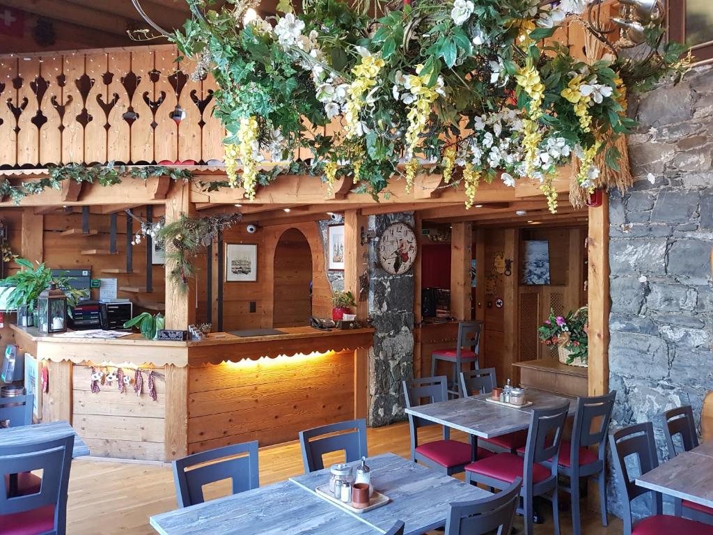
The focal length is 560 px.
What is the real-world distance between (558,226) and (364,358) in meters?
3.82

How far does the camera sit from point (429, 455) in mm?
3906

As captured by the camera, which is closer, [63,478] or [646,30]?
[646,30]

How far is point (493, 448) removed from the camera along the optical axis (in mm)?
4207

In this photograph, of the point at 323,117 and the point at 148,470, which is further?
the point at 148,470

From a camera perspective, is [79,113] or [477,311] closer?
[79,113]

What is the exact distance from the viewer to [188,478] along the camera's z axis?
8.15 ft

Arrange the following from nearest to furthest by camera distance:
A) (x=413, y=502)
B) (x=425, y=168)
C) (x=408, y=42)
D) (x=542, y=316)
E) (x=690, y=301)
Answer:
(x=408, y=42)
(x=413, y=502)
(x=690, y=301)
(x=425, y=168)
(x=542, y=316)

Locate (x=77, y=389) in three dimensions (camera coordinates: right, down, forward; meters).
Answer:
(-2.54, 1.11, 5.11)

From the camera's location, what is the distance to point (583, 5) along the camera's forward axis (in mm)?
1424

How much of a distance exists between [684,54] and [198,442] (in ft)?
15.9

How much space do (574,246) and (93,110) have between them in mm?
6439

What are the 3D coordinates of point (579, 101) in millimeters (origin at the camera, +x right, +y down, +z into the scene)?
(681, -507, 1716)

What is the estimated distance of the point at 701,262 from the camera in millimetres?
3512

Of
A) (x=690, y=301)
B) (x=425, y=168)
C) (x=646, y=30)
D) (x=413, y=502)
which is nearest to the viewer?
(x=646, y=30)

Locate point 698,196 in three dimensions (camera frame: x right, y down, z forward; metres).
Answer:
(2.15, -0.45, 3.54)

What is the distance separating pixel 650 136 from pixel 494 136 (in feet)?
6.87

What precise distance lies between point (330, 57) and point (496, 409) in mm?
3046

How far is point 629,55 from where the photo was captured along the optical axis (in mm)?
3846

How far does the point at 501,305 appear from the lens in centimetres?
852

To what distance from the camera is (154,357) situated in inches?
195

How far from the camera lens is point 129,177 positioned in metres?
5.12

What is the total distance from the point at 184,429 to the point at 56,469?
2450mm
